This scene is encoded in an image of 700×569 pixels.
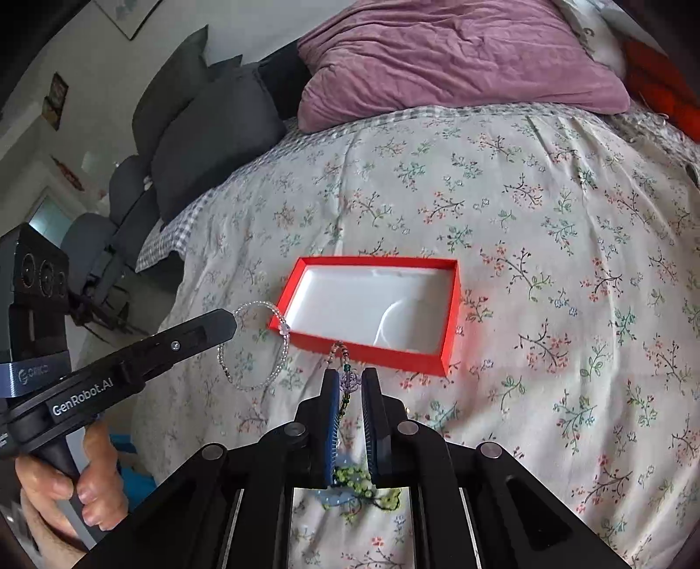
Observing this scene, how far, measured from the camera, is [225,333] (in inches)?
5.50

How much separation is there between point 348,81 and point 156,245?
872 mm

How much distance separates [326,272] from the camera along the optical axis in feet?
0.975

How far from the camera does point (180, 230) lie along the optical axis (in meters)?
0.717

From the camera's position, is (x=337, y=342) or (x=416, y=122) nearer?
(x=337, y=342)

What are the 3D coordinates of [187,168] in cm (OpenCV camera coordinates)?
(-54.9, -46.9, 69.7)

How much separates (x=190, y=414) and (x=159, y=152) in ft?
3.168

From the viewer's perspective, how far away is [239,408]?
11.86 inches

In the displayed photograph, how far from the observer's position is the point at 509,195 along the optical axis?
27.3 centimetres

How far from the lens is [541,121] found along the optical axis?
27.1cm

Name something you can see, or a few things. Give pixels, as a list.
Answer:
- bracelet (285, 349)
- thin beaded strand (339, 349)

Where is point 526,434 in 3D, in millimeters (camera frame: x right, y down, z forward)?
(144, 104, 170)

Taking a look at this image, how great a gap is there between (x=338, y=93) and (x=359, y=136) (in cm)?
17.8

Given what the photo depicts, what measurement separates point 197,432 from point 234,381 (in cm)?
10.7

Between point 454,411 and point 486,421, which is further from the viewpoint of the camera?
point 454,411

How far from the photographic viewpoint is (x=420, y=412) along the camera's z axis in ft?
0.731

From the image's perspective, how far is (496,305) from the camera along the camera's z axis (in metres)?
0.238

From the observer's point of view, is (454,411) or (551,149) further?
(551,149)
